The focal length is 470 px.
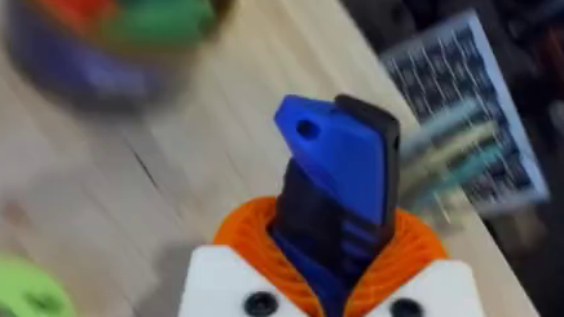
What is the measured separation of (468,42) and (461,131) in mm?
1133

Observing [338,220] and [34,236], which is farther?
[34,236]

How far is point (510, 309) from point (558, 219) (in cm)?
228.8

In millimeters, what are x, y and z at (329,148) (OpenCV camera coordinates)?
(16, -3, 154)

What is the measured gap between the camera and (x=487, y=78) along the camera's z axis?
4.545 ft

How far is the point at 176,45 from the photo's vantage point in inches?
11.52

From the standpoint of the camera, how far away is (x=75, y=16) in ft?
0.99

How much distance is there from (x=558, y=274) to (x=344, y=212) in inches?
101.88

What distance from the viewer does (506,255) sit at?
201.3 cm

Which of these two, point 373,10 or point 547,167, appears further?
point 547,167

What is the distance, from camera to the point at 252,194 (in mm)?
393

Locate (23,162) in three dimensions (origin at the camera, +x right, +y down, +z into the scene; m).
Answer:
(-0.161, 0.003, 0.312)

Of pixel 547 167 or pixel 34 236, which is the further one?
pixel 547 167

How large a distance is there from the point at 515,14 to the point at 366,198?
3.03 metres

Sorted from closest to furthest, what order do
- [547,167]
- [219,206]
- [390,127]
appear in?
[390,127] < [219,206] < [547,167]

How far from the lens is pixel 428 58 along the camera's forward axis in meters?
1.45

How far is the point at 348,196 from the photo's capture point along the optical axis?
0.507 feet

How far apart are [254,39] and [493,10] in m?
2.74

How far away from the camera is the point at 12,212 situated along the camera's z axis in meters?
0.30

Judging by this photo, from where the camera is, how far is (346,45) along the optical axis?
53.5 centimetres

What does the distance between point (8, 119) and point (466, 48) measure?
1352 mm

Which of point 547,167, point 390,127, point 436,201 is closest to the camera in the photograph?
point 390,127

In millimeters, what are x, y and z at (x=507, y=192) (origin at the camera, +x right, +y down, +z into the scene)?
(670, 99, 1352)
